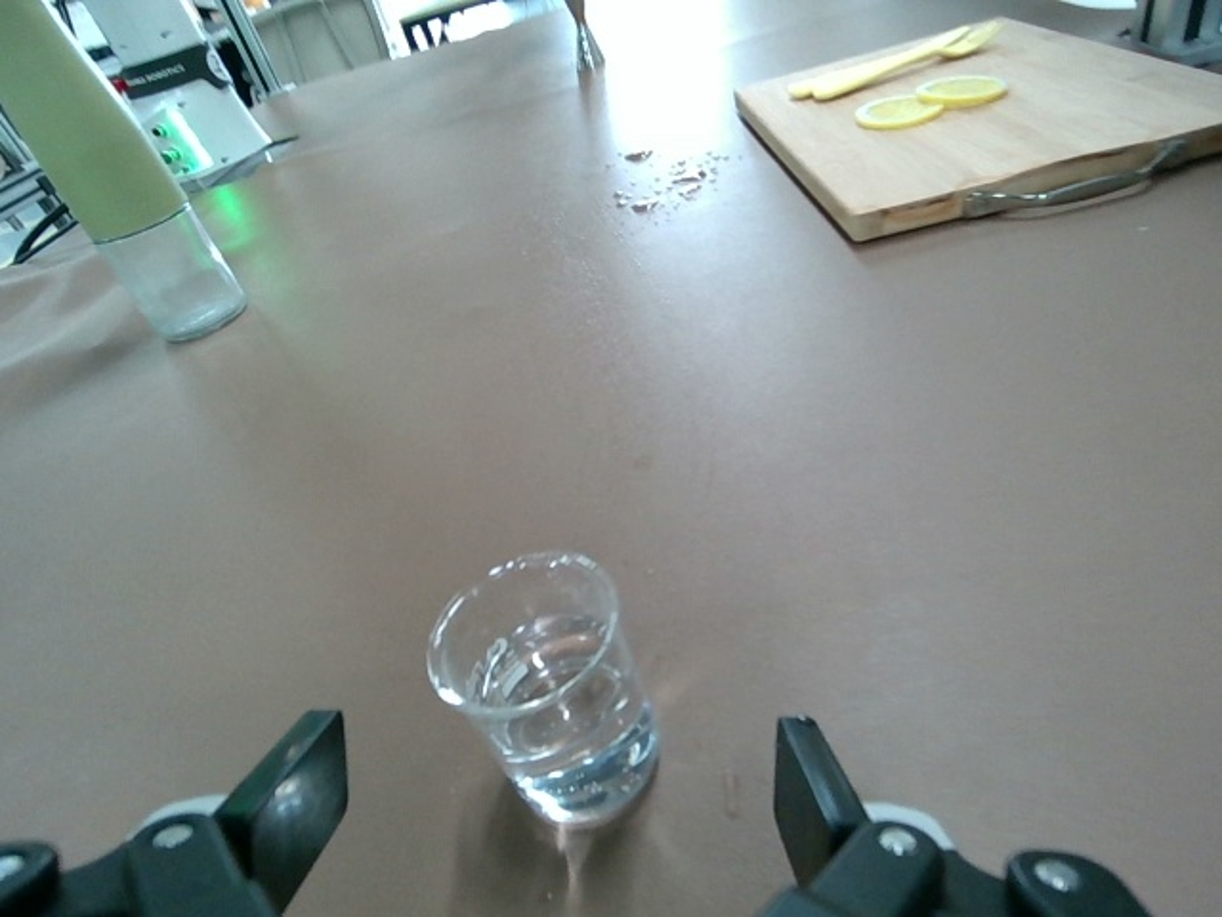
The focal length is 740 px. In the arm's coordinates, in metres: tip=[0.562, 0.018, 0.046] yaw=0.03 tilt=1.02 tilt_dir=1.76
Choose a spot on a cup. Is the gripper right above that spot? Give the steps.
Cup: pixel (527, 648)
Spot straight below the gripper: (625, 832)
Gap right in the picture ≈ -0.020 m
Gap up in the picture ≈ 0.042 m
Picture right, in the arm's axes = (cos(yaw), sin(yaw)) = (cos(0.03), sin(0.03)) = (1.000, 0.030)
Picture up, in the arm's axes = (-sin(yaw), cos(yaw)) = (-0.030, 1.000)
Move = gap right * picture right + gap up * picture up = -0.020 * (1.000, 0.030) + 0.042 * (-0.030, 1.000) = (-0.021, 0.041) m
New position = tip + move = (0.562, 0.018) + (-0.021, 0.041) = (0.541, 0.059) m
Length of the move = sqrt((-0.021)^2 + 0.041^2) = 0.046 m
Lined up (within 0.02 m)? 0.046 >= 0.02, so no
